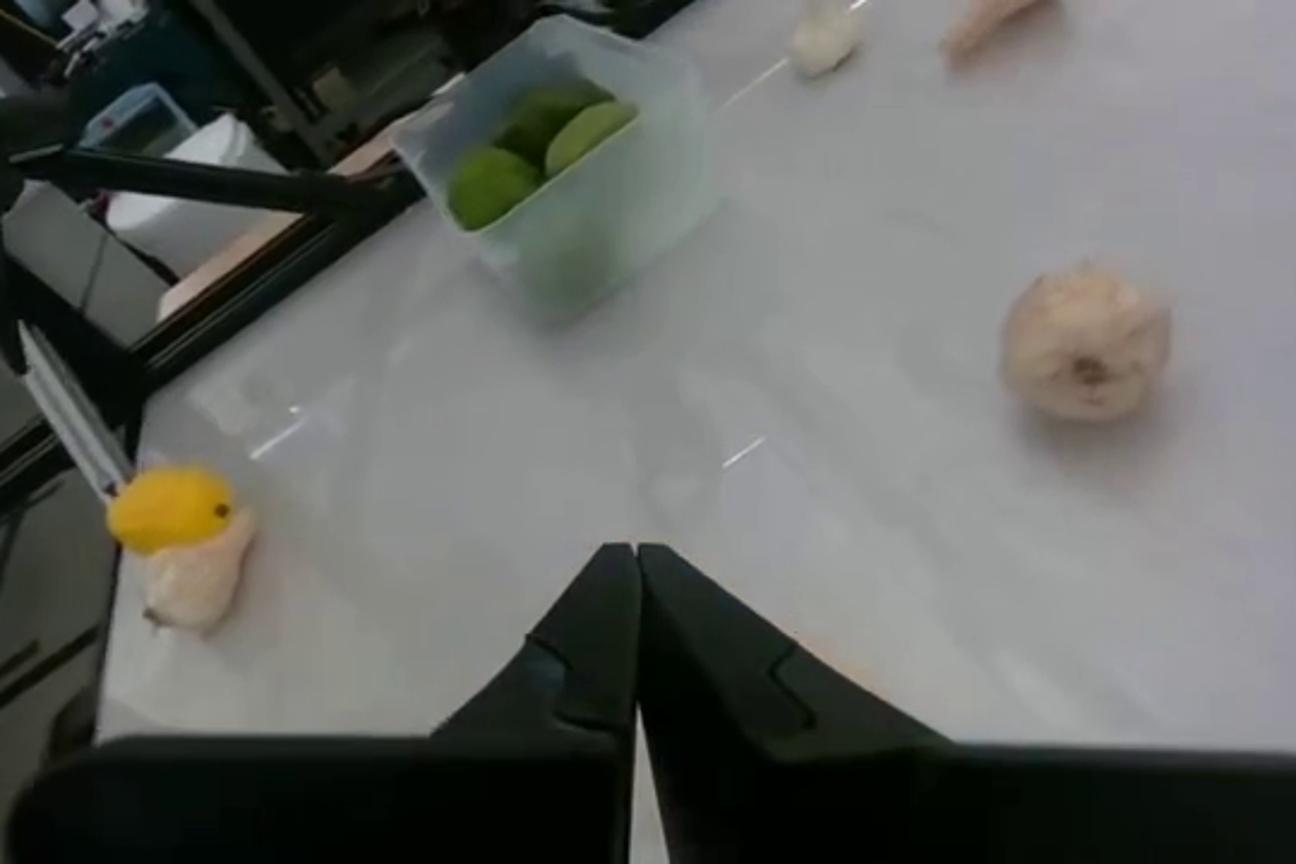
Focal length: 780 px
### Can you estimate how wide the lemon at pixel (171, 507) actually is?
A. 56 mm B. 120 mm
A

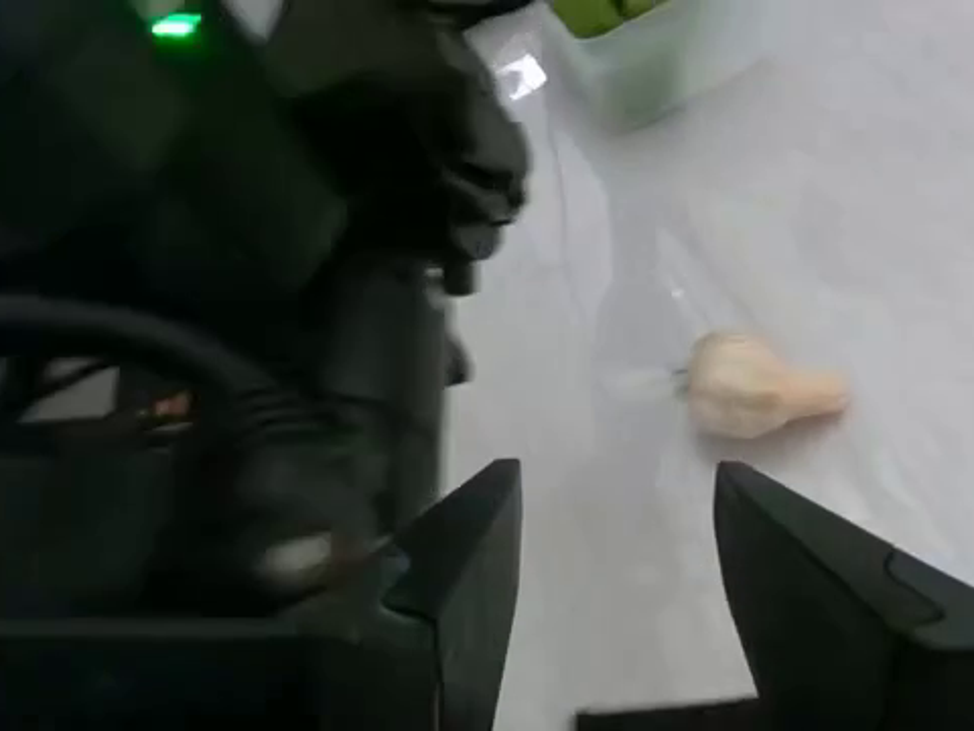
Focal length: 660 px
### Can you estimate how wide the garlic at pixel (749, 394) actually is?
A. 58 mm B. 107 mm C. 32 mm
C

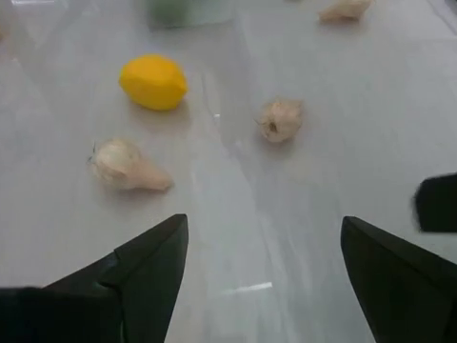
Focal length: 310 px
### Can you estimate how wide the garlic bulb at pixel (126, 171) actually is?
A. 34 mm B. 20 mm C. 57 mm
A

